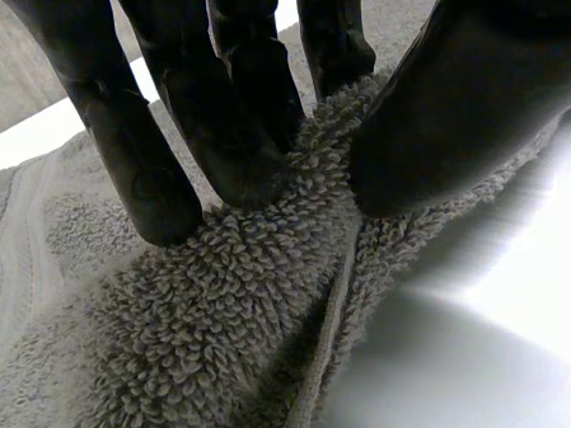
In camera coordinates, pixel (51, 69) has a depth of 639 millimetres.
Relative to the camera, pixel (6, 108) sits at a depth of 614 millimetres.
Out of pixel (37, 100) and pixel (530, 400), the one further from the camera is pixel (37, 100).
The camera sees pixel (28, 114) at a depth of 630 millimetres.
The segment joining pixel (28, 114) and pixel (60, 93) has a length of 48 millimetres.
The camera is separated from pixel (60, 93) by 650 millimetres.
